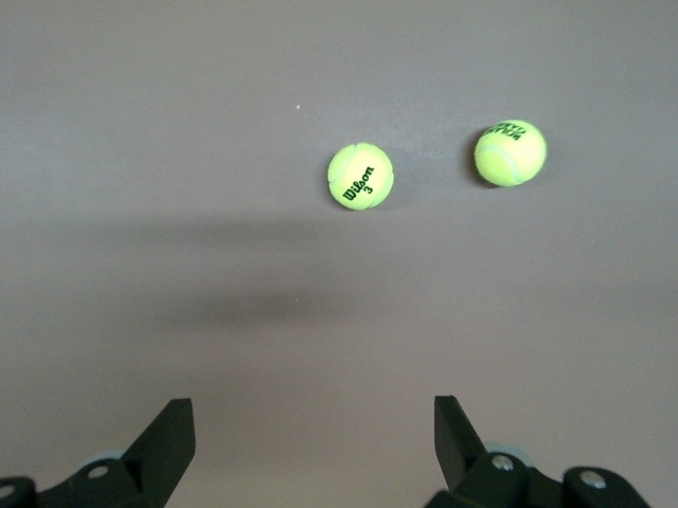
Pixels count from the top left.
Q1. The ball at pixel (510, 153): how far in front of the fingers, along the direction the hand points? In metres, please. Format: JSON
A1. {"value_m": 0.247}

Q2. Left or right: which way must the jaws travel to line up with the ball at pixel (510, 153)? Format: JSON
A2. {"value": "right"}

